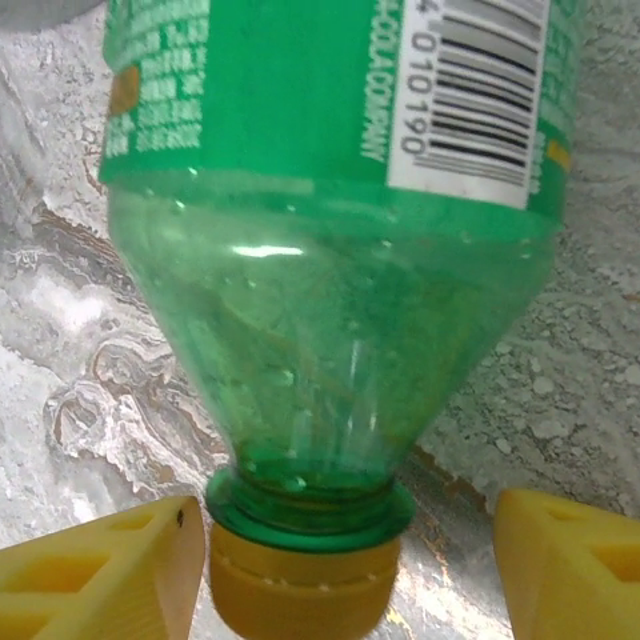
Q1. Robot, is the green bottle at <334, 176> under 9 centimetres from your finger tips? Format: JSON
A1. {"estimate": true}

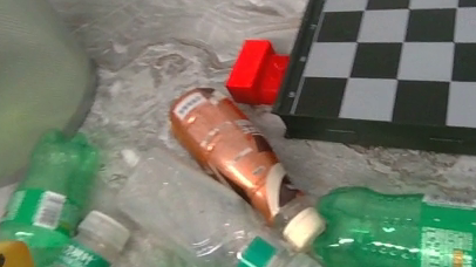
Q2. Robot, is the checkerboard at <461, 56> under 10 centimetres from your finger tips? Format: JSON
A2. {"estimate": false}

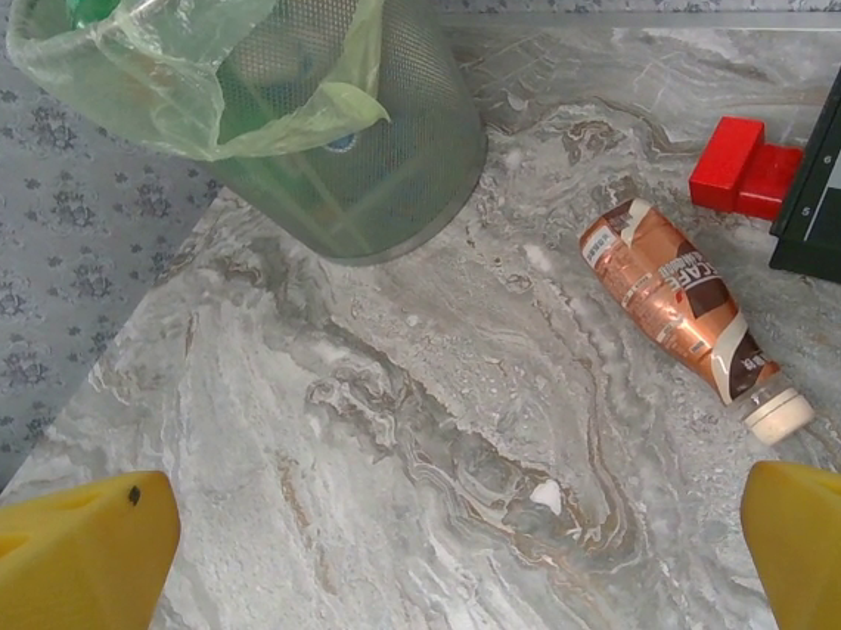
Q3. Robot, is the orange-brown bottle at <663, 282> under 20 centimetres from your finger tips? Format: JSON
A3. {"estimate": false}

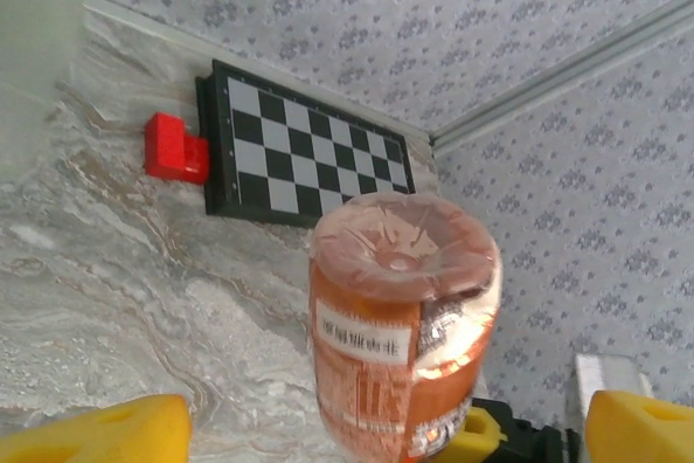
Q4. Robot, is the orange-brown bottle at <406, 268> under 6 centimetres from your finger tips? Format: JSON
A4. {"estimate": true}

